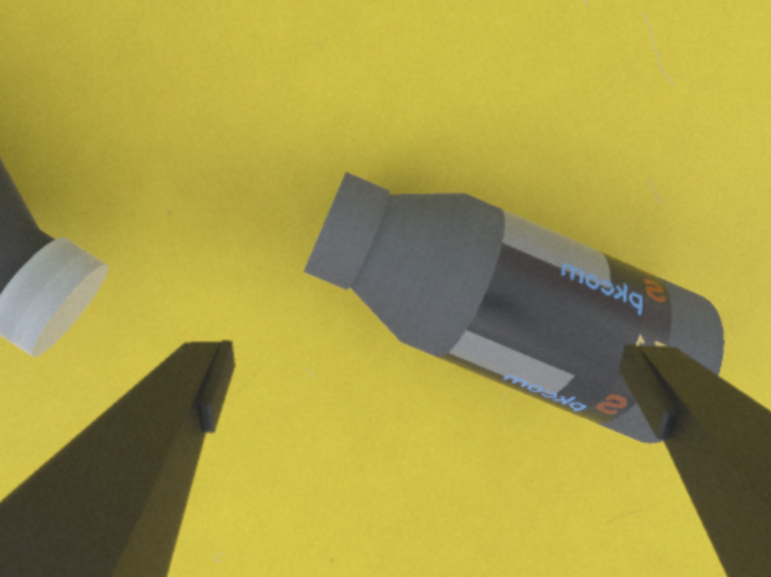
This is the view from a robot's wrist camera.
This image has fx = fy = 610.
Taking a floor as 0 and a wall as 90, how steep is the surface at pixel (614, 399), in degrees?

24 deg

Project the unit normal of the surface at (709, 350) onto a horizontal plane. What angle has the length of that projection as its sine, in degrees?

33 deg

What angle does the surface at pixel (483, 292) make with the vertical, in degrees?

81 deg

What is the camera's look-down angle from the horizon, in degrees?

73 deg

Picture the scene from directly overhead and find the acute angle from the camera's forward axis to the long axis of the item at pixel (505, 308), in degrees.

63 deg

